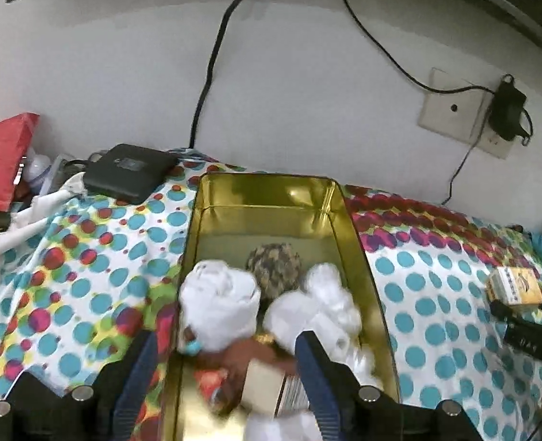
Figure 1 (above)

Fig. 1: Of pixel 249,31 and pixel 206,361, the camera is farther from pixel 249,31.
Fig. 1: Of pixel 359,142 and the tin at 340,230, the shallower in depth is the tin at 340,230.
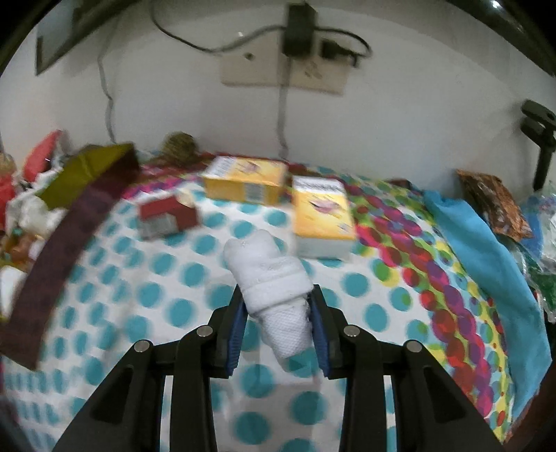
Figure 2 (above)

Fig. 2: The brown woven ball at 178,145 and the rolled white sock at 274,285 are 261 mm apart.
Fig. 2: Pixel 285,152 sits 308 mm from the camera.
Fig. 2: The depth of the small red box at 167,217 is 178 mm.
